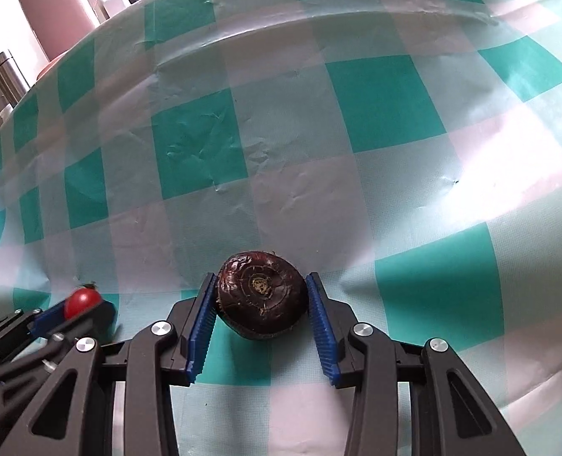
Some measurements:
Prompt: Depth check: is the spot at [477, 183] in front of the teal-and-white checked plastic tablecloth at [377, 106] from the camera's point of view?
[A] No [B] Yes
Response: B

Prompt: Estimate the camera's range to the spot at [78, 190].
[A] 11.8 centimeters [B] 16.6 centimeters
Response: B

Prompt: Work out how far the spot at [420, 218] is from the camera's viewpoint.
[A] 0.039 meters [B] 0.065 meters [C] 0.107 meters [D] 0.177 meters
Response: C

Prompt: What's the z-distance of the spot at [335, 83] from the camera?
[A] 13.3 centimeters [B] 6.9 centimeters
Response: A

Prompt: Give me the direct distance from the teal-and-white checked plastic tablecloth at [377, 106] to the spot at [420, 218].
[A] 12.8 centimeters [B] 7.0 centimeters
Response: B

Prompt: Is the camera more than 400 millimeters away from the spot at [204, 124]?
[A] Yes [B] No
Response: B

